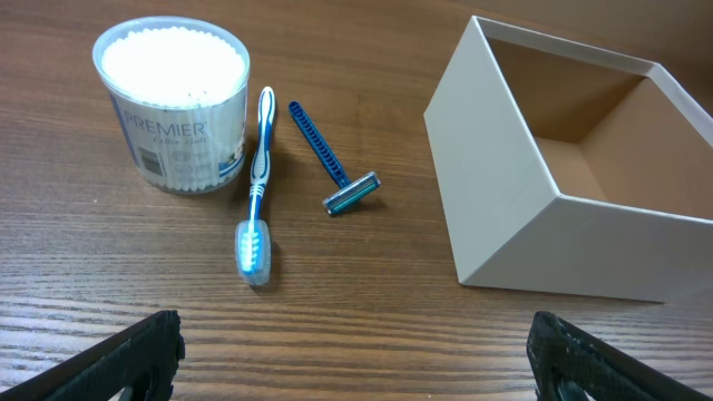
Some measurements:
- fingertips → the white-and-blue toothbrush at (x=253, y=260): 12.4 centimeters
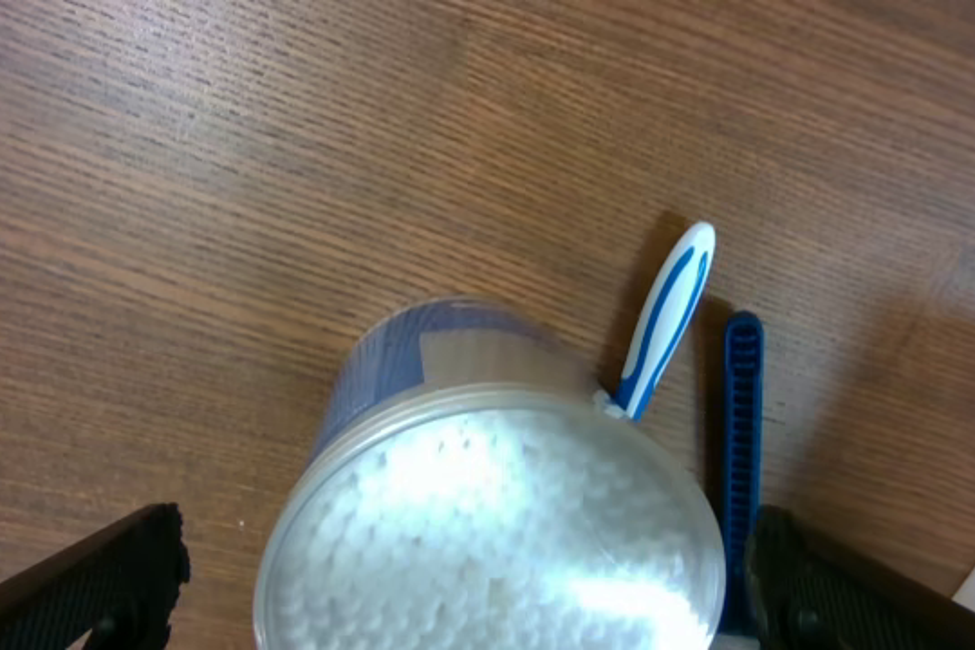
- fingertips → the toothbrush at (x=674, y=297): 10.1 centimeters
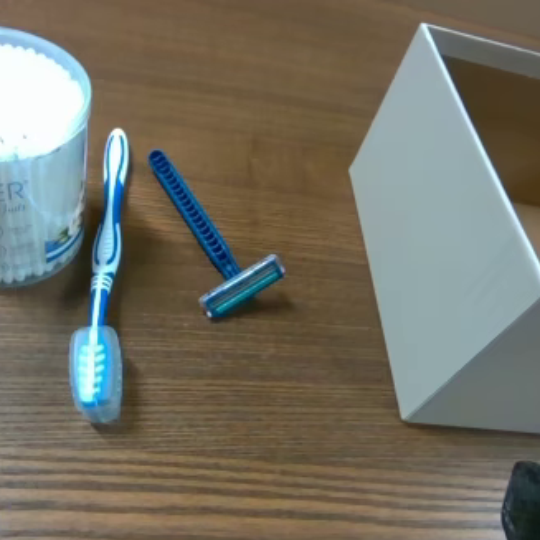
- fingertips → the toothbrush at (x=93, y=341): 13.4 centimeters
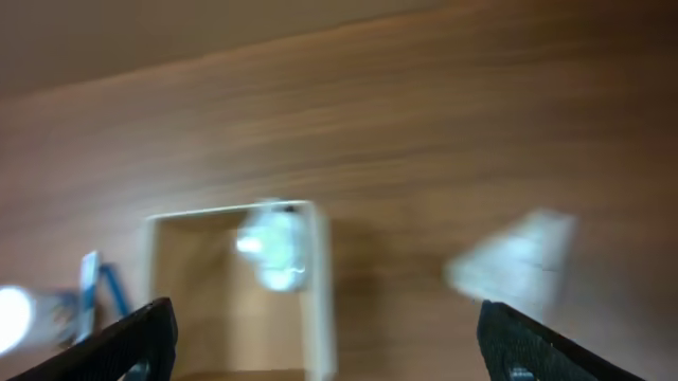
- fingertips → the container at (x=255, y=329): 37.9 centimeters
